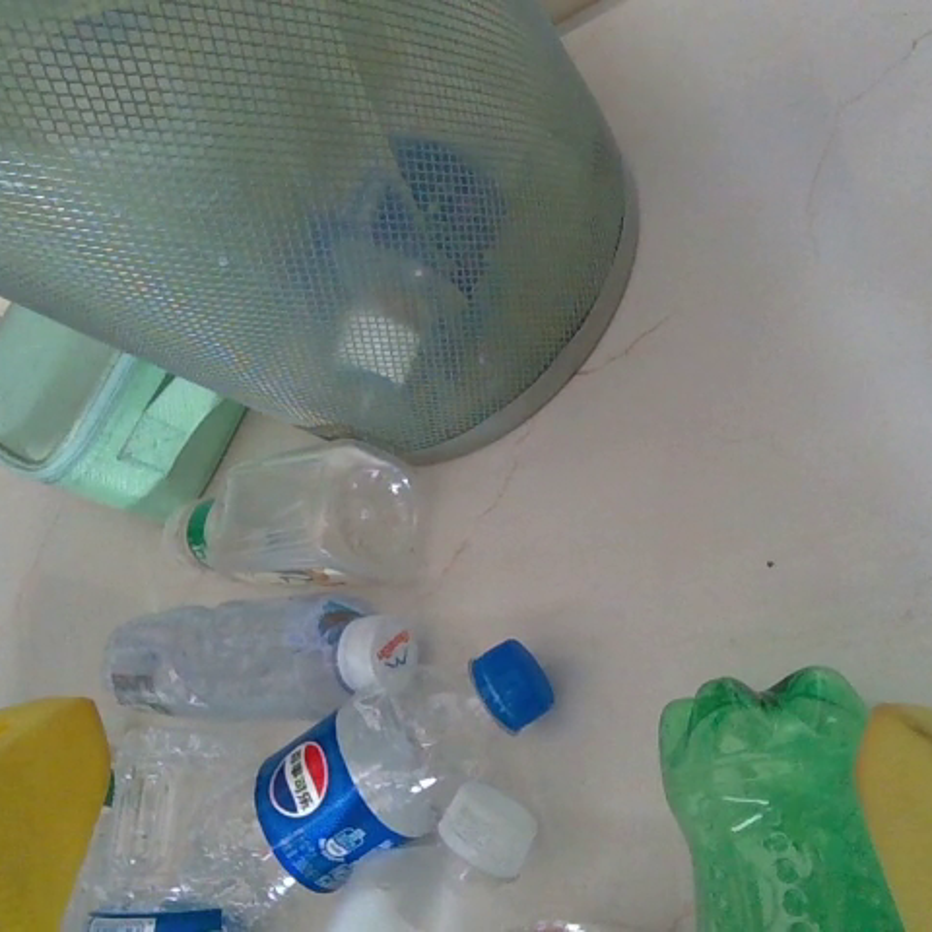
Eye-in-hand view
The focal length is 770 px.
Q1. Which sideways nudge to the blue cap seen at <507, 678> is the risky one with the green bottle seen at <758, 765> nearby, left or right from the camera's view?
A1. Right

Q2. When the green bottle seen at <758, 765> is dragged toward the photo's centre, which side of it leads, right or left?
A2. Left

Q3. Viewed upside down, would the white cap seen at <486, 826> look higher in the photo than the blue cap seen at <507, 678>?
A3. Yes

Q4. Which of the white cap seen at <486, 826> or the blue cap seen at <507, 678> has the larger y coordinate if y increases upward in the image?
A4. The blue cap

